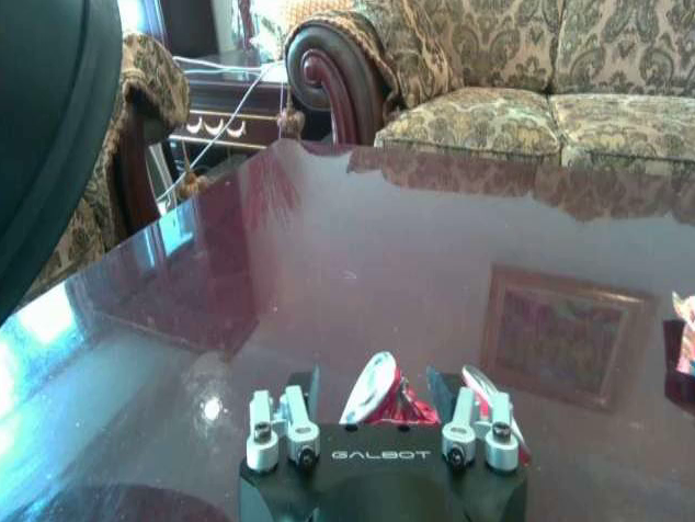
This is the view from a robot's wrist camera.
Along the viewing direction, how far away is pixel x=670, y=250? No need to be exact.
About 40 cm.

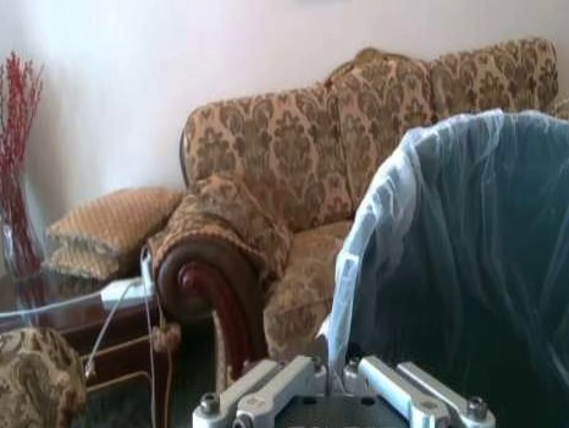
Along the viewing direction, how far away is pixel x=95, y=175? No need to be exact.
About 211 cm.

